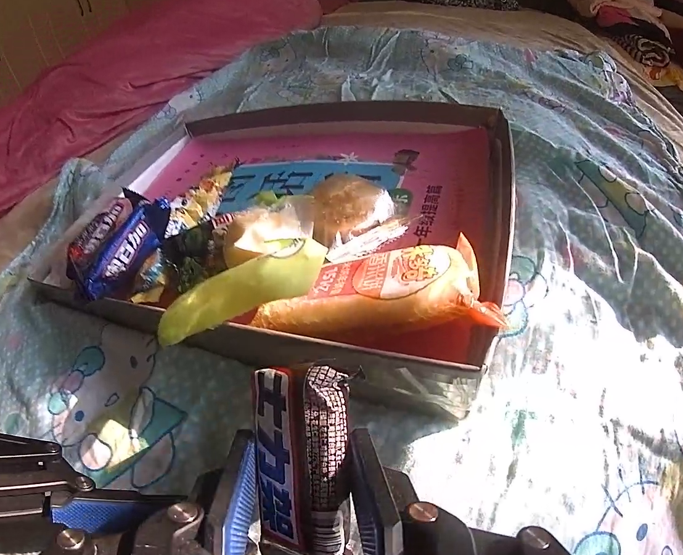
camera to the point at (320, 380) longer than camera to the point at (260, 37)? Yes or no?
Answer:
No
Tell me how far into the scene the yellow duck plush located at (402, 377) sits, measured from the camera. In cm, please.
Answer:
Yellow duck plush not found
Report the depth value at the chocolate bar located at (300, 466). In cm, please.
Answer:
Around 9.6 centimetres
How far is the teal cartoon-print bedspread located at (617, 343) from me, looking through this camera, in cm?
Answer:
Around 14.7 centimetres
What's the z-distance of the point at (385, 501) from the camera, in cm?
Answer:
Around 7.7 centimetres
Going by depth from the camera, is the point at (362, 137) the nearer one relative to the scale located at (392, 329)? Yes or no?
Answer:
Not in frame
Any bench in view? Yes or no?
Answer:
No
